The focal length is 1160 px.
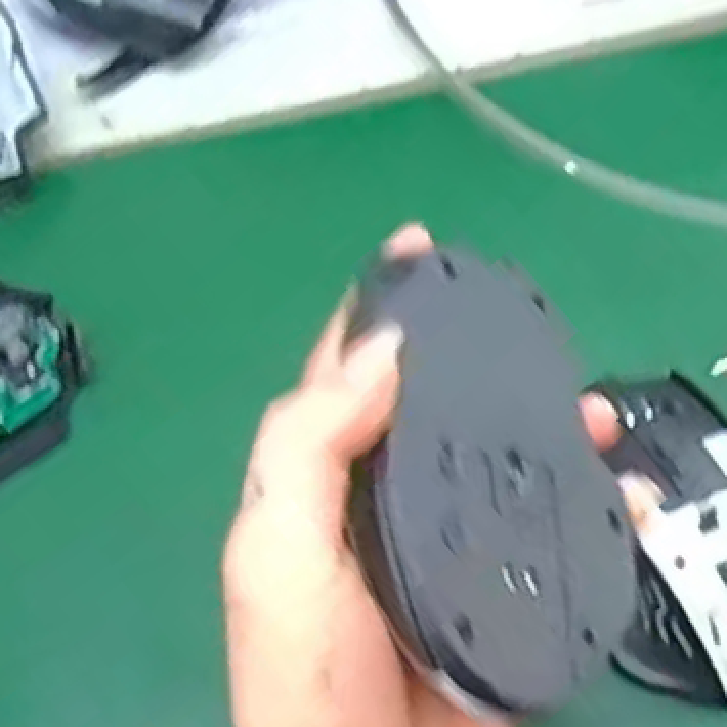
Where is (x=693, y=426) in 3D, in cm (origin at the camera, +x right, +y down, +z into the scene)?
(10.7, 2.1, 37.4)

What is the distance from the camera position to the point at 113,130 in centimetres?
49.9

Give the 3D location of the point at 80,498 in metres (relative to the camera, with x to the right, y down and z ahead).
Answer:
(-0.101, 0.049, 0.416)

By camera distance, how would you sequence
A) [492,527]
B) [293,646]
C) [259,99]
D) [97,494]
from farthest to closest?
[259,99] > [97,494] > [492,527] > [293,646]

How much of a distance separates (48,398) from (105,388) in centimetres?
2.3

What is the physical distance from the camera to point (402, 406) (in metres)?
0.252

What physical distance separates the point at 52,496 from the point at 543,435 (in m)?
0.206

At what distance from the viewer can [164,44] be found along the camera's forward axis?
513 mm

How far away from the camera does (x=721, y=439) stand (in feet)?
1.206

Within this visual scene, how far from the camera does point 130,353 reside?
17.70 inches

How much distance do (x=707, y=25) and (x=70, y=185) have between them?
282 millimetres

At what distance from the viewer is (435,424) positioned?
261 mm

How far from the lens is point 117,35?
50.6cm

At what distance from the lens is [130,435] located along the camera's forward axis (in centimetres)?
43.2

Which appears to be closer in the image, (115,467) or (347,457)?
(347,457)

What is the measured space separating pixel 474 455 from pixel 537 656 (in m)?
0.048

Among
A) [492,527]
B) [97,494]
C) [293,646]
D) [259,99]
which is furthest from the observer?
[259,99]

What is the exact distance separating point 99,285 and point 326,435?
245 mm

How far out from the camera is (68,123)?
49.8 centimetres

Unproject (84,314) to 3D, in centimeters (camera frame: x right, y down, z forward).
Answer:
(-10.8, -1.9, 45.8)

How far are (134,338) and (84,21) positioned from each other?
146 millimetres

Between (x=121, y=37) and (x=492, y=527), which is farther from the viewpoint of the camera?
(x=121, y=37)

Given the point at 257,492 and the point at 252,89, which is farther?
the point at 252,89
